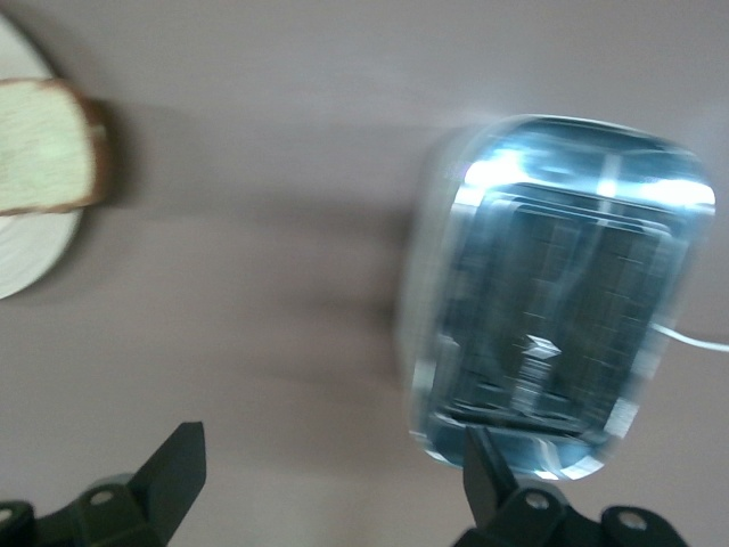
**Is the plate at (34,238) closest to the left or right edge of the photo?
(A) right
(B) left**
B

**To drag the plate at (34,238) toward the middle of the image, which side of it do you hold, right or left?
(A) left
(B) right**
B

